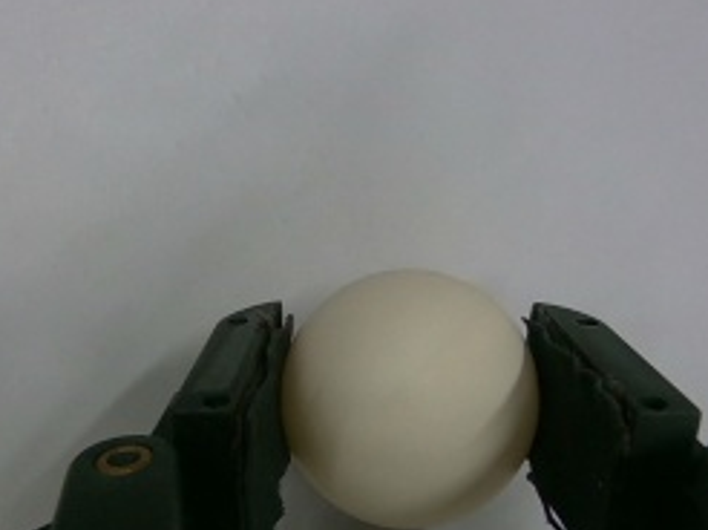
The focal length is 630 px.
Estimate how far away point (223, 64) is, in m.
0.146
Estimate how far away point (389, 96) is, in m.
0.147
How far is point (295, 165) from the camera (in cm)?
13.9
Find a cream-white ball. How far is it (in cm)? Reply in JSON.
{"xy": [407, 396], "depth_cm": 7.3}
